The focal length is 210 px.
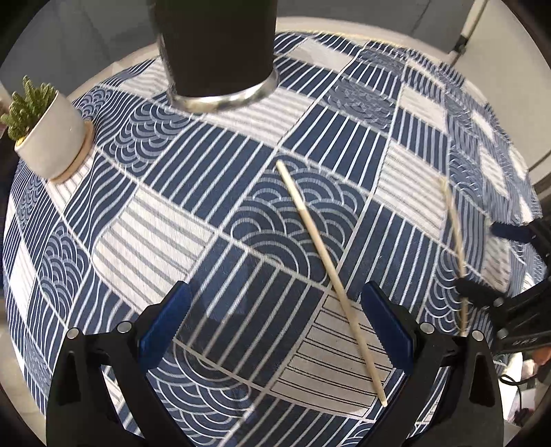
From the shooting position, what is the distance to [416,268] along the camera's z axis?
127 millimetres

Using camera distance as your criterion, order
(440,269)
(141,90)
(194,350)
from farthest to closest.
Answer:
1. (141,90)
2. (440,269)
3. (194,350)

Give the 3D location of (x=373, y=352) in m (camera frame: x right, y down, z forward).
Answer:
(0.063, 0.082, 0.107)

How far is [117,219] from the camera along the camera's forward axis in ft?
0.41

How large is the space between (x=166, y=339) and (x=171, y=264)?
55 mm

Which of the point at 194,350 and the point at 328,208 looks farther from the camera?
the point at 328,208

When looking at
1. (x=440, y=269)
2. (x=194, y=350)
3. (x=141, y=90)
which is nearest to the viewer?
(x=194, y=350)

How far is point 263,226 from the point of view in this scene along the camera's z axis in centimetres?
13.0

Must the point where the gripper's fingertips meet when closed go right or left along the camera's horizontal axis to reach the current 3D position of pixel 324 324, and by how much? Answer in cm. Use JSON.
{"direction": "right", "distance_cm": 3.0}

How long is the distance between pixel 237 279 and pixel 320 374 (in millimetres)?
78

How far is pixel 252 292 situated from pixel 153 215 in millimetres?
83

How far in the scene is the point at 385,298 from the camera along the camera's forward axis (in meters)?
0.09

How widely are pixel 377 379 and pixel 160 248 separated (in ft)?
0.55

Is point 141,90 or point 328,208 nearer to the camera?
point 328,208

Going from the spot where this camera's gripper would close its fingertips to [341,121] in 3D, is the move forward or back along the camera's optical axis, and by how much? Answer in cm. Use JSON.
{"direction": "forward", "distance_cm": 3.4}

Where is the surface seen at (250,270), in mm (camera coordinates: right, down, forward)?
(-14, 27, 121)

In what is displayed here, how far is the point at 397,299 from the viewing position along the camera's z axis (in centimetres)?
11.9

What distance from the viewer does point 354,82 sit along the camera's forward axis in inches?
7.47

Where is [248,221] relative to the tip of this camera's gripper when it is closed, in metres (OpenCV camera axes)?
(-0.016, -0.036, 0.000)

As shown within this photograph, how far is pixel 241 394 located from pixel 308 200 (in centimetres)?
13.1

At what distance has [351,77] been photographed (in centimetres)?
19.3

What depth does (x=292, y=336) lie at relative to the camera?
11.0 cm

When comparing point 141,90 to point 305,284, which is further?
point 141,90

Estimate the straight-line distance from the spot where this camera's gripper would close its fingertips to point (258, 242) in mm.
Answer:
26

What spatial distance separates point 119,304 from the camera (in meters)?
0.11

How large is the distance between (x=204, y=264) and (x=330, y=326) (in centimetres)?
8.4

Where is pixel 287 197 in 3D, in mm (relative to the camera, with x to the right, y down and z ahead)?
(8, -17, 137)
